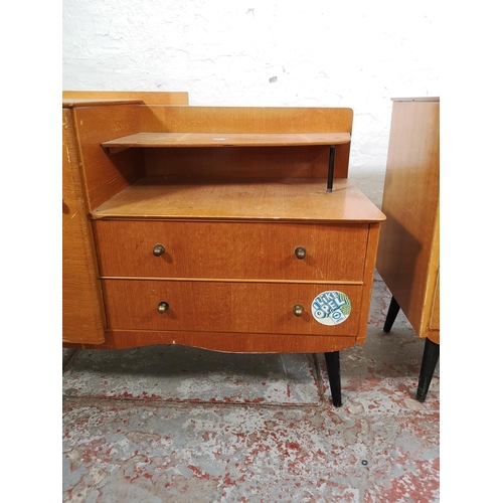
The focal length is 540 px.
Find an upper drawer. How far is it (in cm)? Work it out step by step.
Location: (231, 250)
Edge pixels: (97, 246), (364, 253)
Apparent size = sqrt((364 - 97)^2 + (253 - 246)^2) = 267 px
Physical size ≈ 66.9 cm
Depth = focal length * physical size / apparent size = 540 * 66.9 / 267 = 135.3 cm
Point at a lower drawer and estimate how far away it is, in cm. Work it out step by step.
Location: (232, 306)
Edge pixels: (106, 304), (359, 310)
Apparent size = sqrt((359 - 106)^2 + (310 - 304)^2) = 253 px
Physical size ≈ 66.1 cm
Depth = focal length * physical size / apparent size = 540 * 66.1 / 253 = 141.1 cm
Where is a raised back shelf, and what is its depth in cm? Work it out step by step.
Location: (224, 140)
Edge pixels: (102, 144), (349, 138)
Apparent size = sqrt((349 - 102)^2 + (144 - 138)^2) = 247 px
Physical size ≈ 66.9 cm
Depth = focal length * physical size / apparent size = 540 * 66.9 / 247 = 146.3 cm
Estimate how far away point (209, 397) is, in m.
1.559
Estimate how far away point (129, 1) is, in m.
1.930
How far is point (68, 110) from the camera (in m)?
1.222
